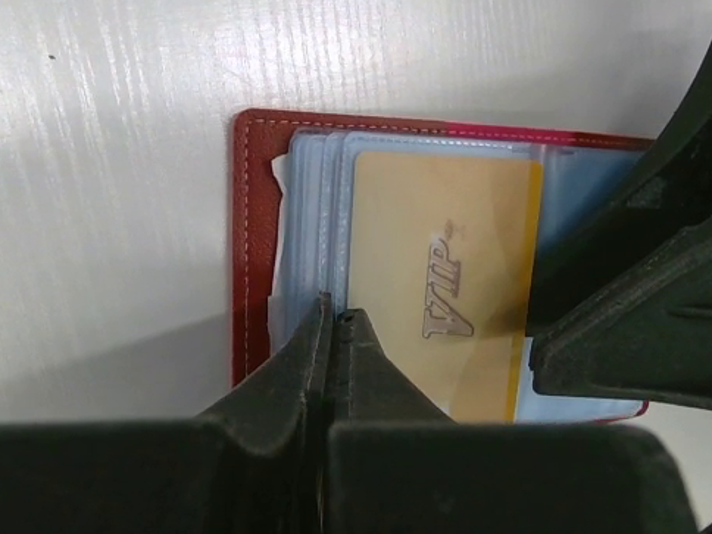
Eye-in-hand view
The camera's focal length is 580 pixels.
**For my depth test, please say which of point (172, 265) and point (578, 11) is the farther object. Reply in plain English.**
Point (578, 11) is more distant.

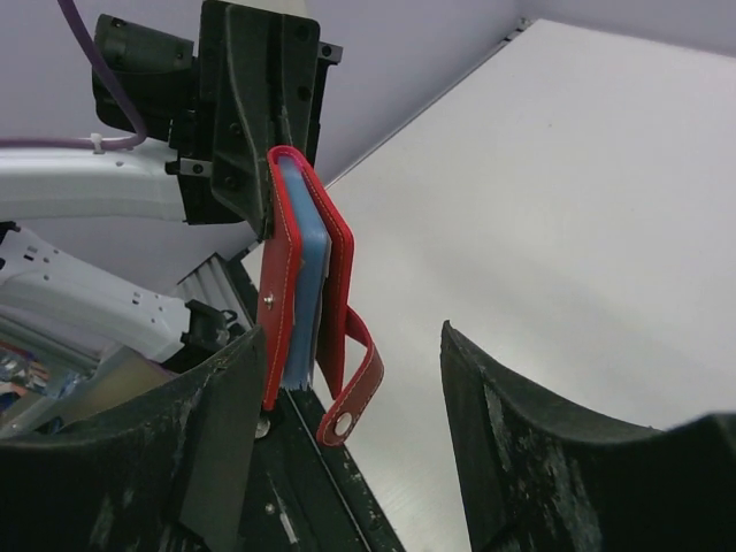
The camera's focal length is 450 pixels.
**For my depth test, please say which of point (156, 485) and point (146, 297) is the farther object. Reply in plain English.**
Point (146, 297) is more distant.

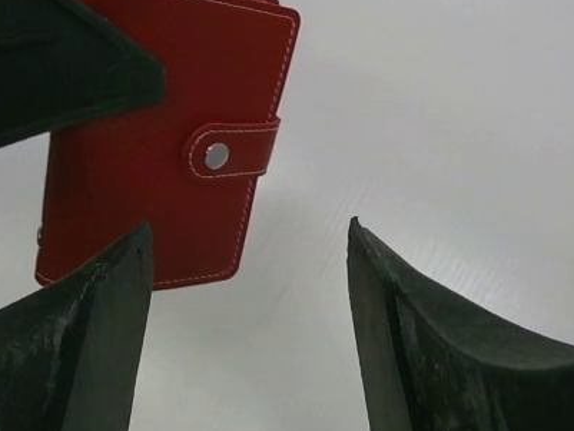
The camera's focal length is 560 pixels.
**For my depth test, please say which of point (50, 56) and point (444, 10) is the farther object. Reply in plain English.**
Point (444, 10) is more distant.

